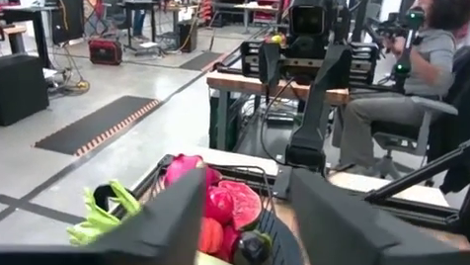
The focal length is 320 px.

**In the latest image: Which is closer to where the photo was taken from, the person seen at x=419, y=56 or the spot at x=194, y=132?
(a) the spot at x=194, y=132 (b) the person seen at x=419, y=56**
b

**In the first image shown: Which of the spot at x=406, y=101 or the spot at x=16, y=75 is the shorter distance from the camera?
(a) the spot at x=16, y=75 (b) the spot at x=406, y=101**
b

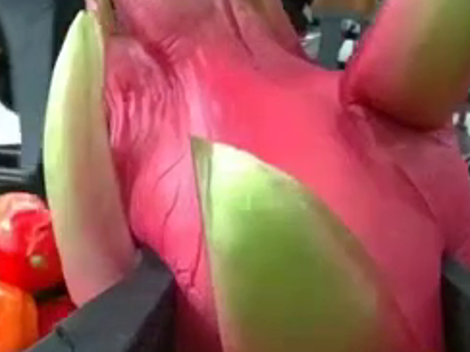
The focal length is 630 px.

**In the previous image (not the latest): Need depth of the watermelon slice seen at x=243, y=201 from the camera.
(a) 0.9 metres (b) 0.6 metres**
b

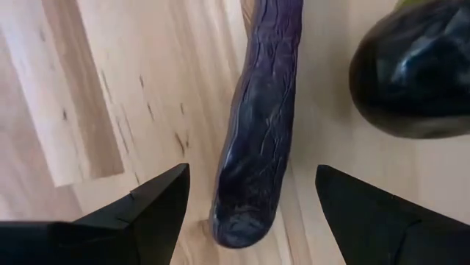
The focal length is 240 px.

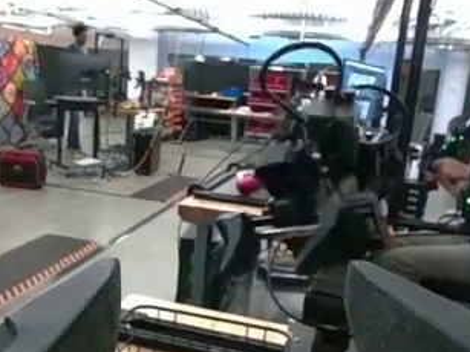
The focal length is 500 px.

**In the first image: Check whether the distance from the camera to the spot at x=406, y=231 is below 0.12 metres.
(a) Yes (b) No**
a

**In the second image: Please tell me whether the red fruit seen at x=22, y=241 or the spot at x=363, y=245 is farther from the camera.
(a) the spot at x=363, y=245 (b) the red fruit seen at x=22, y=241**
b

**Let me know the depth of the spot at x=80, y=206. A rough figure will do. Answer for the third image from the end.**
0.1 metres.

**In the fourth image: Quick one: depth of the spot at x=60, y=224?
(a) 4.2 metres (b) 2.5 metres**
a

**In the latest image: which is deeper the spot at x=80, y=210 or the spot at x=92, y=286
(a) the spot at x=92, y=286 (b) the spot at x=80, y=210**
b

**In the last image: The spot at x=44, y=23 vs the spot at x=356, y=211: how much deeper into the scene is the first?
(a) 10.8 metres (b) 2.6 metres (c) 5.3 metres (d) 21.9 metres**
c

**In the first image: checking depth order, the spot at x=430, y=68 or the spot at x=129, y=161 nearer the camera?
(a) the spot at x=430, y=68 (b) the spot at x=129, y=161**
a

